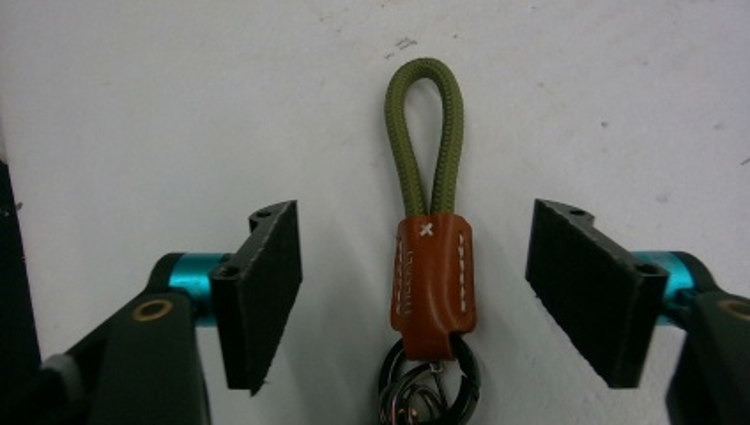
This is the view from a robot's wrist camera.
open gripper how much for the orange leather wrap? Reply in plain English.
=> My estimate is 0.022 metres.
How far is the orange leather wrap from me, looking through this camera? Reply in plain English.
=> 0.100 metres or so.
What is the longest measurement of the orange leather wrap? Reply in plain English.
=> Around 0.039 metres long.
